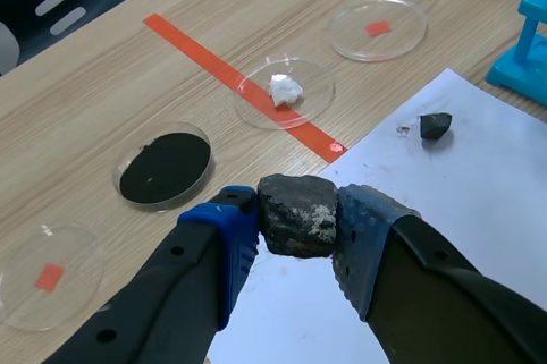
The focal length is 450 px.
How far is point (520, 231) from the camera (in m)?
0.282
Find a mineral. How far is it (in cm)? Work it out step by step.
Pixel: (299, 211)
Endpoints: (297, 177), (297, 256)
Apparent size = 256 - 177 = 79 px
Actual size: about 2.6 cm
Depth = focal length * actual size / apparent size = 450 * 2.6 / 79 = 14.8 cm
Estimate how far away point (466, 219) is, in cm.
29.5
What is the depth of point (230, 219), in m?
0.118
